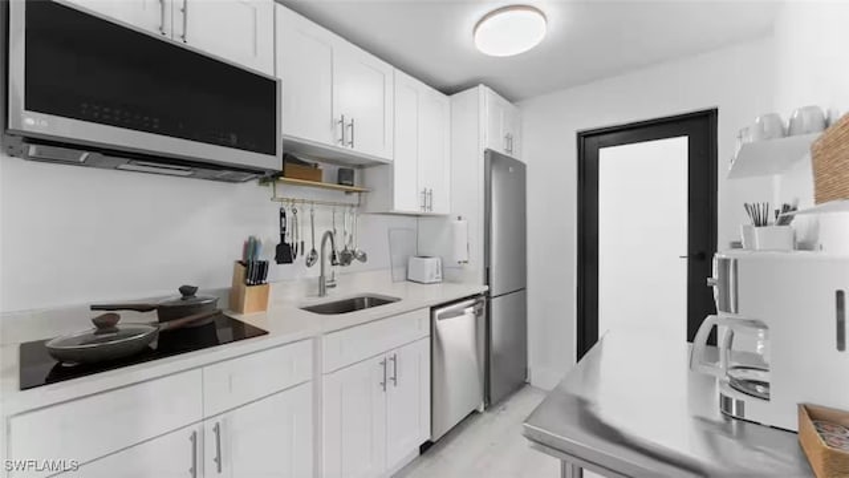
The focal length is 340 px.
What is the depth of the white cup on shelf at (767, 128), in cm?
116.8
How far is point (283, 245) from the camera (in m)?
1.903
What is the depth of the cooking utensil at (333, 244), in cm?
221.9
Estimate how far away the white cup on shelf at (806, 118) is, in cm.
109.1
